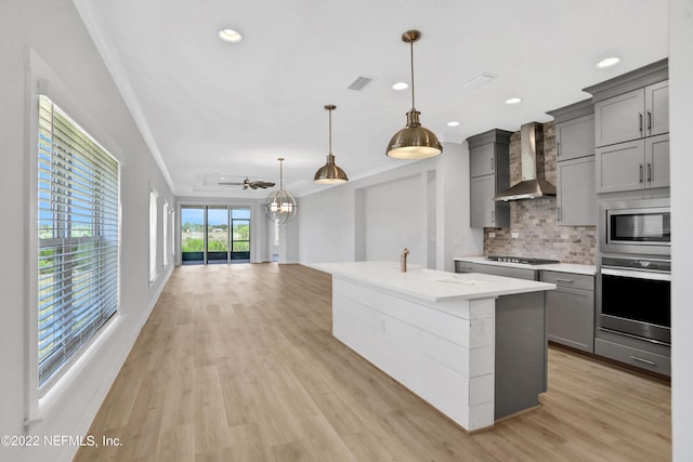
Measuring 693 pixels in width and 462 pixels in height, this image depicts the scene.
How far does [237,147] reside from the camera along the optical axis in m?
5.89

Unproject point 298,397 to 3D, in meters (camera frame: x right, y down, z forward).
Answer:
(-0.37, 1.27, 2.71)

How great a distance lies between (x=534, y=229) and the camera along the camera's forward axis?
4.72 m

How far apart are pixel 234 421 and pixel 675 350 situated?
7.73 feet

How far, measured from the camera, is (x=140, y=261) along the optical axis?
427 cm

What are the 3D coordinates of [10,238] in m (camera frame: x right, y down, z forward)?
(-1.21, 0.03, 1.29)

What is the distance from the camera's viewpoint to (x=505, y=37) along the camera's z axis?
253cm

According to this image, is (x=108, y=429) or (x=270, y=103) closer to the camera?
(x=108, y=429)

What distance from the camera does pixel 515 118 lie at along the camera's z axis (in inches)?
171

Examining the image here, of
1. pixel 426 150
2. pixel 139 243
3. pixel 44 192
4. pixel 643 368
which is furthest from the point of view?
pixel 139 243

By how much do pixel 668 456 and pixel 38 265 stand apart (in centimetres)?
333

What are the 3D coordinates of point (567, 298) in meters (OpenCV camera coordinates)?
(2.30, 0.70, 3.70)

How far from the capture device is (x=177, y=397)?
8.89 feet

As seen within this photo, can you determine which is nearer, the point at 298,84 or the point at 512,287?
the point at 512,287

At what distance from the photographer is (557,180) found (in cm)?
413

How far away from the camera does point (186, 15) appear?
7.38 feet

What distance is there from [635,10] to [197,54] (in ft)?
9.82

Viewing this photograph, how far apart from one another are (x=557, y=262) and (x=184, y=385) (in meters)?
4.15

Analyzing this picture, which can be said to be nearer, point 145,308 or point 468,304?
point 468,304

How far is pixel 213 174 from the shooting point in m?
8.52

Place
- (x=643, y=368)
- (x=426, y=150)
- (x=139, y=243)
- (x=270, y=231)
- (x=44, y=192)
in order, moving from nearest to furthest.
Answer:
1. (x=44, y=192)
2. (x=426, y=150)
3. (x=643, y=368)
4. (x=139, y=243)
5. (x=270, y=231)

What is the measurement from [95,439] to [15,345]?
122 centimetres

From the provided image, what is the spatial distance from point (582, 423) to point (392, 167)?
5.35 metres
